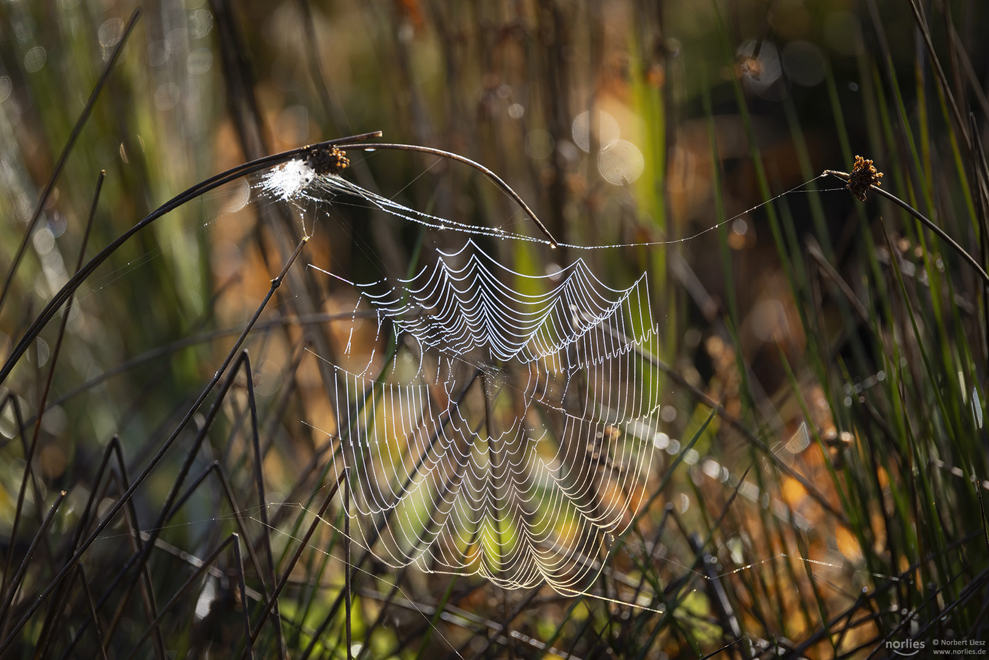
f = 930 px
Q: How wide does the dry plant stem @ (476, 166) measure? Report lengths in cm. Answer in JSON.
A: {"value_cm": 0.3}
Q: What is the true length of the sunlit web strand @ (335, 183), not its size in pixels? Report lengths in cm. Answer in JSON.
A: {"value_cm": 36.4}
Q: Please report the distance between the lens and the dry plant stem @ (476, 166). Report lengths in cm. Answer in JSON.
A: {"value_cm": 49.2}
